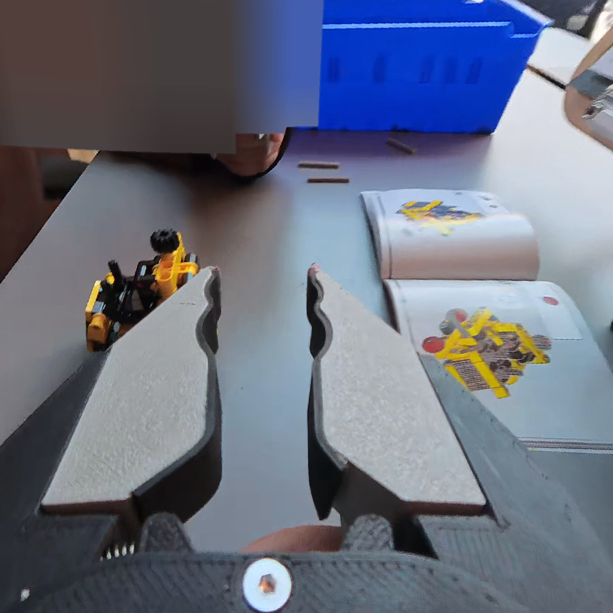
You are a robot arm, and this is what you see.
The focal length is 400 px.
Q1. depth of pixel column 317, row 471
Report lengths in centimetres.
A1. That's 7.6 centimetres.

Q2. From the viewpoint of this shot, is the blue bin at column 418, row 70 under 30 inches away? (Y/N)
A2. Y

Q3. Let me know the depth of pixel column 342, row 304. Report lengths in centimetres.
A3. It's 11.5 centimetres away.

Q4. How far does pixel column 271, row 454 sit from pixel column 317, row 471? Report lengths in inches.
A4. ~4.6 inches

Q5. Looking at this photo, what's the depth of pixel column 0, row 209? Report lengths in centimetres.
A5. Depth: 29.7 centimetres.

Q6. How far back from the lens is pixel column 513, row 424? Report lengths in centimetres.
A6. 20.2 centimetres.

